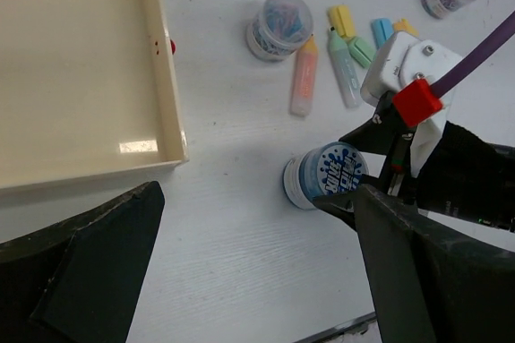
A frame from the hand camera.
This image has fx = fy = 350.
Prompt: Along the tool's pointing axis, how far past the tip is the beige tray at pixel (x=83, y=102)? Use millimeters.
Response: The beige tray at pixel (x=83, y=102) is 159 millimeters ahead.

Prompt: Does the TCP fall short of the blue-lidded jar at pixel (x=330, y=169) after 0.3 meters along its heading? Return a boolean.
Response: False

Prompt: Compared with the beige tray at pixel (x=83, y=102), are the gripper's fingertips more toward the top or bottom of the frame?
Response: The gripper's fingertips are closer to the bottom edge than the beige tray at pixel (x=83, y=102).

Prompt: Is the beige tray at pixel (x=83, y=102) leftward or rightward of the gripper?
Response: Confirmed: left.

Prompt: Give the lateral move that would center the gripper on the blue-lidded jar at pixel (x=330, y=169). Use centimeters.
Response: Roughly 6.2 centimeters to the right for the blue-lidded jar at pixel (x=330, y=169).

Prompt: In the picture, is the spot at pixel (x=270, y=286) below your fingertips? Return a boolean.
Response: True.

